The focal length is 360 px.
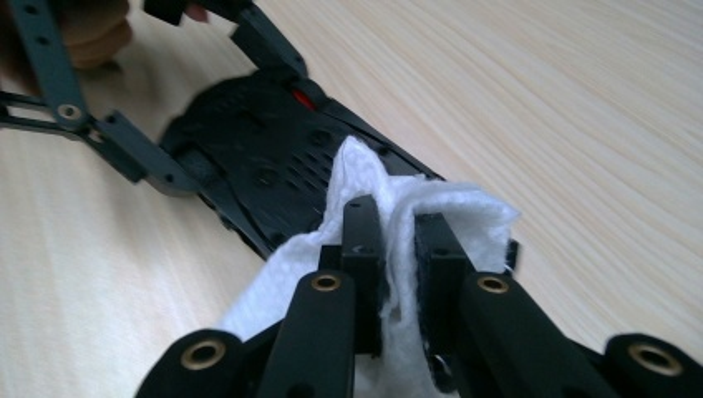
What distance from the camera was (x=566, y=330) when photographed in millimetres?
141

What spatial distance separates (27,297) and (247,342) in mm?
126

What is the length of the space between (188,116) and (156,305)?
0.077 metres

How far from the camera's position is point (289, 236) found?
4.93 inches

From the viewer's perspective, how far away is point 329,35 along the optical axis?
24.3cm

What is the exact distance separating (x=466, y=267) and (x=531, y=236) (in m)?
0.109

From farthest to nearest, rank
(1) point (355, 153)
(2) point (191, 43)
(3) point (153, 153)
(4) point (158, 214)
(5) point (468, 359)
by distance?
1. (2) point (191, 43)
2. (4) point (158, 214)
3. (3) point (153, 153)
4. (1) point (355, 153)
5. (5) point (468, 359)

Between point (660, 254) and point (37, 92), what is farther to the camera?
point (660, 254)

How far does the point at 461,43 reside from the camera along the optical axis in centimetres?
24.8

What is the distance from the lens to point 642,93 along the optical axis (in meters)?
0.229

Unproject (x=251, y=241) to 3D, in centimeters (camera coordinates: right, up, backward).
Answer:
(-3.6, -1.5, -13.0)

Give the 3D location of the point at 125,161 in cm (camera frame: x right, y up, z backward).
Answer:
(-8.4, 1.4, -13.3)

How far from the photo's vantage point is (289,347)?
53 millimetres

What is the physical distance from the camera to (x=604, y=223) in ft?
0.560

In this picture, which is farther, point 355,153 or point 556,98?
point 556,98

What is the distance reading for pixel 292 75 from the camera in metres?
0.166

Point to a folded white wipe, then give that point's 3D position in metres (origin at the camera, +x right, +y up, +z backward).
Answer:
(448, 206), at (0.025, -0.002, -0.091)

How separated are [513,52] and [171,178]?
0.754 ft
